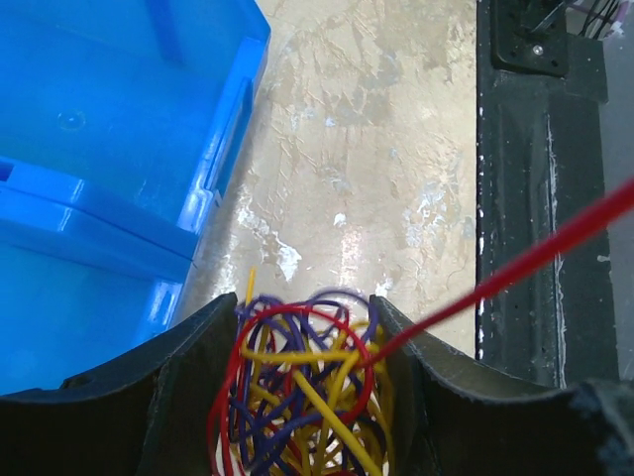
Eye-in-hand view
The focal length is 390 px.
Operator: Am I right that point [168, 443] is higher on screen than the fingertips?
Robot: No.
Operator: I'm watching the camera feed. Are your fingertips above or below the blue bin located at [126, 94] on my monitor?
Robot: Below.
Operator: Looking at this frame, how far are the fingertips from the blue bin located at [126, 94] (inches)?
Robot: ~8.5 inches.
